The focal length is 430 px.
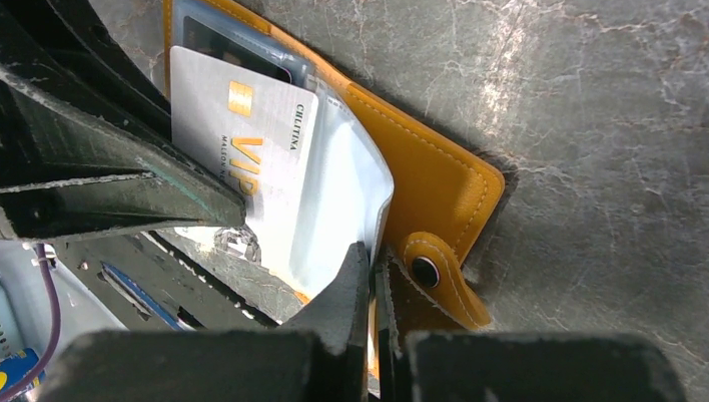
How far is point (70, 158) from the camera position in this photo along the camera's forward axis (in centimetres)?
15.7

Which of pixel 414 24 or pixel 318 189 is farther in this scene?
pixel 318 189

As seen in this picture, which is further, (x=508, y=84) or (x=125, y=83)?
(x=125, y=83)

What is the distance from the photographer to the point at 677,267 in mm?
99

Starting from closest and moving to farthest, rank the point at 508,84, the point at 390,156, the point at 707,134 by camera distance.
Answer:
the point at 707,134 → the point at 508,84 → the point at 390,156

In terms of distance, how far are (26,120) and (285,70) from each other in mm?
87

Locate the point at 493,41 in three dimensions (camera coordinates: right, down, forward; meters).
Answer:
(0.036, -0.042, 0.111)

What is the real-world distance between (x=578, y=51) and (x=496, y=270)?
6.6cm

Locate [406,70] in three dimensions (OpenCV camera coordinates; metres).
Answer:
(0.016, -0.039, 0.130)

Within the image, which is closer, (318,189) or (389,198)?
(389,198)

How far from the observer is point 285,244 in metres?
0.175

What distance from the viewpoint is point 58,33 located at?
15.1 cm

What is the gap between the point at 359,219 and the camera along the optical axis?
5.50 inches

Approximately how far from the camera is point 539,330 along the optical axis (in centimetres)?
12.8

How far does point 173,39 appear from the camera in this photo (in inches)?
6.96

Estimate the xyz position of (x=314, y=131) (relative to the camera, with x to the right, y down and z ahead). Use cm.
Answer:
(-1.3, -2.3, 14.6)

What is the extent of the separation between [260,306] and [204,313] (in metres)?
0.065

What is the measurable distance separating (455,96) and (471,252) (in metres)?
0.048

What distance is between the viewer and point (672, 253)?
0.098 meters

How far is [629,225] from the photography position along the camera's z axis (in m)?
0.103

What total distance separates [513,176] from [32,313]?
2.342 ft

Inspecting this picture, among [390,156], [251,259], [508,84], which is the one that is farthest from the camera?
[251,259]

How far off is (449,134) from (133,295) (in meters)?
0.295
